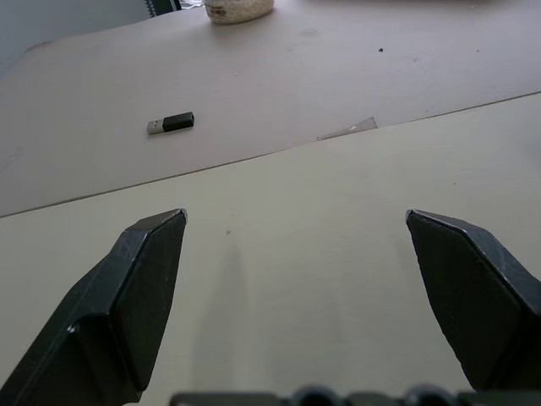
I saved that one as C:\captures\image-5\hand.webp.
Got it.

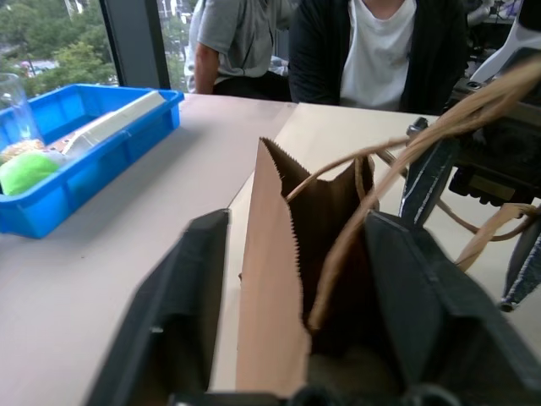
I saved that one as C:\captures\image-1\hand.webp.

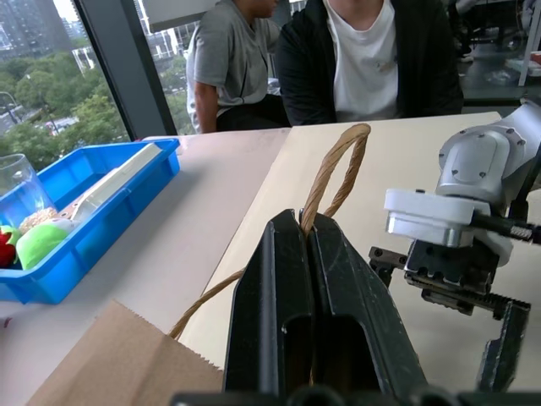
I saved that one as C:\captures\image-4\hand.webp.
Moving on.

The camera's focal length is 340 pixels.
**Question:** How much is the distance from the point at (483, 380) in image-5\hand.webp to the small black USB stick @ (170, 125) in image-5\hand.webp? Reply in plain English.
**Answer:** My estimate is 24.9 cm.

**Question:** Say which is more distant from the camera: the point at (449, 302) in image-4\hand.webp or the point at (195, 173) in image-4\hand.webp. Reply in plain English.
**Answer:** The point at (195, 173) in image-4\hand.webp, by depth.

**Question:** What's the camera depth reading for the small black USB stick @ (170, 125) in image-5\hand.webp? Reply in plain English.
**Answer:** 26.0 cm or so.

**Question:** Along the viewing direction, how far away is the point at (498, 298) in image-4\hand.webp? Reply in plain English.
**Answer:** Close to 20.0 cm.

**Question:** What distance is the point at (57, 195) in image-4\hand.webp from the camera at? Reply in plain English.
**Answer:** 59.5 cm from the camera.

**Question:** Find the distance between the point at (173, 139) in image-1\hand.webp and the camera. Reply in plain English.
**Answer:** It's roughly 54.1 cm from the lens.

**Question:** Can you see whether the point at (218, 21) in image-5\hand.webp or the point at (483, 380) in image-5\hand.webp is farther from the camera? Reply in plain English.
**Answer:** The point at (218, 21) in image-5\hand.webp sits farther back.

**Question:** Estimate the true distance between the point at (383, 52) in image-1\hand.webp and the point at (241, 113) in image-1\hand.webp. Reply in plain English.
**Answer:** Around 48.4 cm.

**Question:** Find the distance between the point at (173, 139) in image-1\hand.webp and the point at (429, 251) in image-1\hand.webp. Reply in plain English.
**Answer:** approx 51.9 cm

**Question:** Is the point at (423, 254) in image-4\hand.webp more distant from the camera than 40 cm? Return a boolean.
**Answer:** false

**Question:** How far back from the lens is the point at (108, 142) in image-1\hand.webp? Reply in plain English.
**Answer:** I'd say 39.9 cm.

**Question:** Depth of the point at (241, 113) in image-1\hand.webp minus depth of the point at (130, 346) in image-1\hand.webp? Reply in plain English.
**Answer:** 56.2 cm behind.

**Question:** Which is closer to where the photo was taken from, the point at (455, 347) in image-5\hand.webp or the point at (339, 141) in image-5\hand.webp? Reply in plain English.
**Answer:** That's the point at (455, 347) in image-5\hand.webp.

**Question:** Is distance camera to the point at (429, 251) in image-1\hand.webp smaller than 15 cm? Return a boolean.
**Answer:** true

